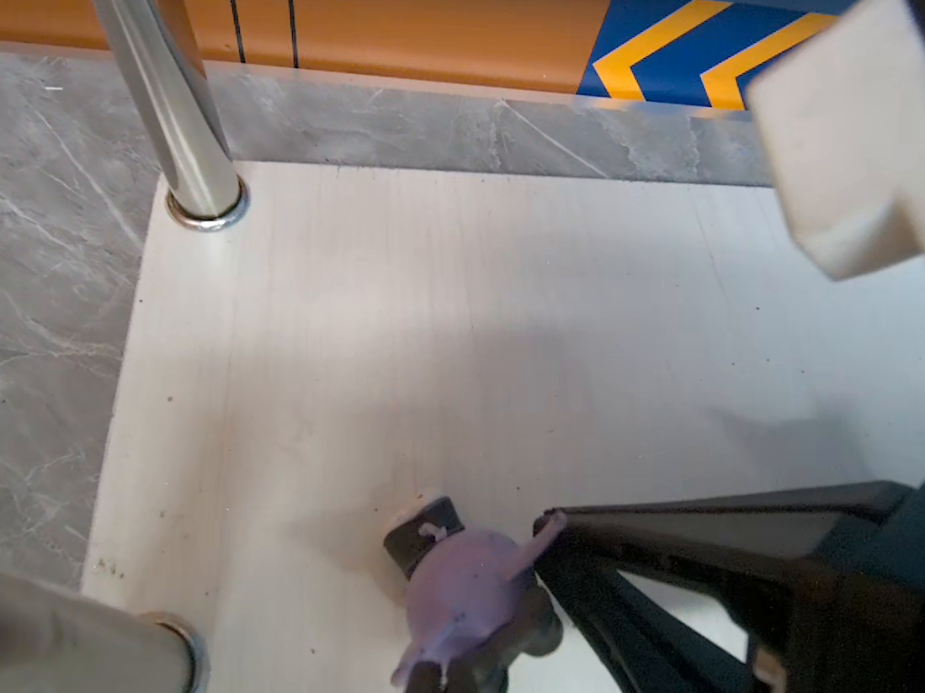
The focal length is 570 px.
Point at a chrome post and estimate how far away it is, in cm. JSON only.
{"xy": [178, 119], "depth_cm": 18.4}
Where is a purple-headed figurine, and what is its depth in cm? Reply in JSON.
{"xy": [463, 590], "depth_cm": 13.9}
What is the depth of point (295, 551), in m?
0.17
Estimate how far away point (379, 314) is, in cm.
21.3
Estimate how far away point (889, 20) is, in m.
0.07
